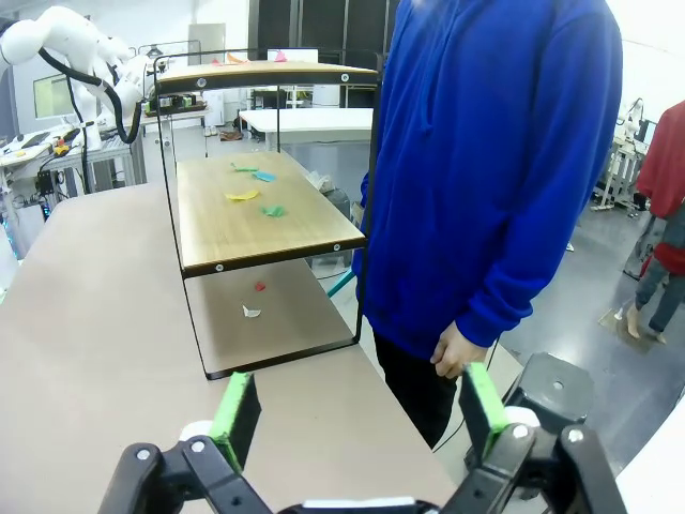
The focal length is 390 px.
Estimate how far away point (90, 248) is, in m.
0.69
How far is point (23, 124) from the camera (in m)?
3.34
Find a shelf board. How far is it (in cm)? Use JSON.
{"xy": [298, 326], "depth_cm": 54.5}
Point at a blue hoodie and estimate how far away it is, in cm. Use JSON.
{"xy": [500, 101], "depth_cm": 44.0}
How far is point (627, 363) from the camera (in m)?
1.59
